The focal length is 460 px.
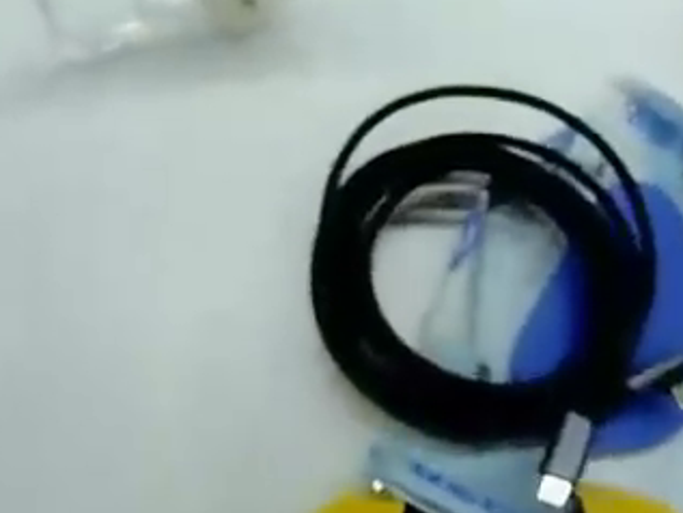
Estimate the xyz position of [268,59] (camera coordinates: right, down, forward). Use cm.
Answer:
(-3.7, -8.5, 18.7)

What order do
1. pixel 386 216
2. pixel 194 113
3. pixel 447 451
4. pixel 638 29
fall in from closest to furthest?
pixel 447 451 < pixel 386 216 < pixel 194 113 < pixel 638 29

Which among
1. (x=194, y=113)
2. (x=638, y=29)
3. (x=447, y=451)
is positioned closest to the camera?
(x=447, y=451)

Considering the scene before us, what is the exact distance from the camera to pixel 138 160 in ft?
0.545

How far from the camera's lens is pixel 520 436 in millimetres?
112

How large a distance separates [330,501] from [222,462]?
0.033 metres

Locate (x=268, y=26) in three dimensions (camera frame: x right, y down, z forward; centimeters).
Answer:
(-4.2, -10.7, 19.7)

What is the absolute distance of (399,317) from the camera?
0.138 metres

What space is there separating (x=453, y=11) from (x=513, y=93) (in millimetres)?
63

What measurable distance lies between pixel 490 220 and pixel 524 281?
0.079 feet

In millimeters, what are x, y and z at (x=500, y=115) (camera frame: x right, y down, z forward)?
(63, -60, 175)

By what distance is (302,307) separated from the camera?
14.1 centimetres

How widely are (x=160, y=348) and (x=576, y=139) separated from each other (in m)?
0.175

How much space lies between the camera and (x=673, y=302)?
0.437ft

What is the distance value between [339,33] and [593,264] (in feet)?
0.491

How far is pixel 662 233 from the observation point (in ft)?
0.476

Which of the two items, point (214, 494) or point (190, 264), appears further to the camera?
point (190, 264)

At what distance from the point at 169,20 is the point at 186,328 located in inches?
6.33

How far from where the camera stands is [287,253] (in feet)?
0.489

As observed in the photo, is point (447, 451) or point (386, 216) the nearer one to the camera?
point (447, 451)

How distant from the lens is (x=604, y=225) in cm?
13.3

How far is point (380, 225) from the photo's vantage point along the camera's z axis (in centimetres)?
14.2

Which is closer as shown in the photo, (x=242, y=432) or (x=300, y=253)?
(x=242, y=432)
